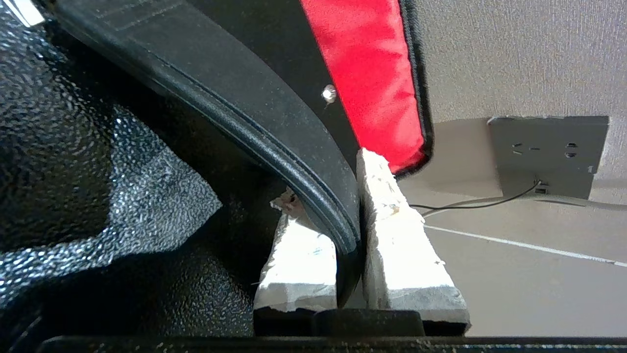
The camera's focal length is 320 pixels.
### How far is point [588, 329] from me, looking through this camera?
Around 50.1 cm.

